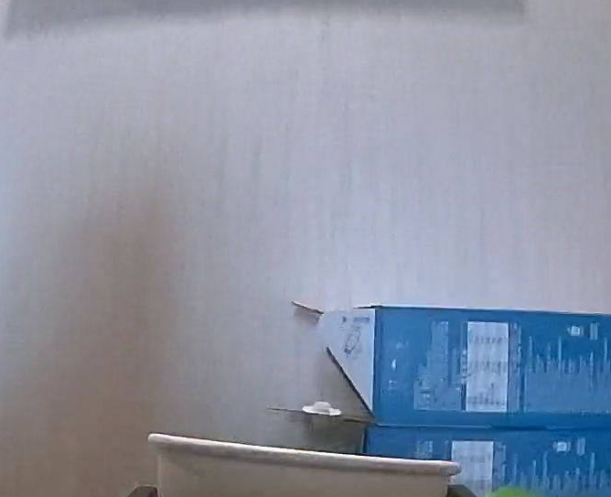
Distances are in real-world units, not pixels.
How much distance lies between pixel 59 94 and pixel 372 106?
0.459 meters

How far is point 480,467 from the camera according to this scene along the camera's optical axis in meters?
0.553

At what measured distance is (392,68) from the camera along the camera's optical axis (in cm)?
93.7

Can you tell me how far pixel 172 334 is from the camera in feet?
2.849

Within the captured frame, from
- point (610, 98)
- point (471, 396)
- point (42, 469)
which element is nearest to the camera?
point (471, 396)

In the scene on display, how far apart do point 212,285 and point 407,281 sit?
0.251 meters

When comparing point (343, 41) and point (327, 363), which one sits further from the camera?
point (343, 41)

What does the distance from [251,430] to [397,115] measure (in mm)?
462

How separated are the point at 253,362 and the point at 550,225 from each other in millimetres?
432

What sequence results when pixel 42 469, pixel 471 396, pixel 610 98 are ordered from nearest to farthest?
pixel 471 396 → pixel 42 469 → pixel 610 98

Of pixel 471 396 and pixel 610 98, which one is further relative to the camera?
pixel 610 98

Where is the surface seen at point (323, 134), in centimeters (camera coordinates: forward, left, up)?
(92.0, -2.4, 15.6)

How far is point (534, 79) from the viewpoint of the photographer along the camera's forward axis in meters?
0.923

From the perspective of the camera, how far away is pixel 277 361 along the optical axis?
85.2cm

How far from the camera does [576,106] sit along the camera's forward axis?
91.0 cm

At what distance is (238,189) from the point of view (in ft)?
2.981

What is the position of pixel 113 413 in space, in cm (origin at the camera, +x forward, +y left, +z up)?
(84.8, 25.2, -21.1)

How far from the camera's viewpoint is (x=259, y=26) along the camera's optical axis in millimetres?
964

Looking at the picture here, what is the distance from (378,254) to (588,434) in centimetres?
39.4

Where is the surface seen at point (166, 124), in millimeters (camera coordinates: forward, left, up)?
(937, 193, 176)

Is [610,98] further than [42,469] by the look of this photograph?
Yes

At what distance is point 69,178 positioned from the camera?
93.0 centimetres

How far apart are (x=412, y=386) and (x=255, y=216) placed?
397 mm
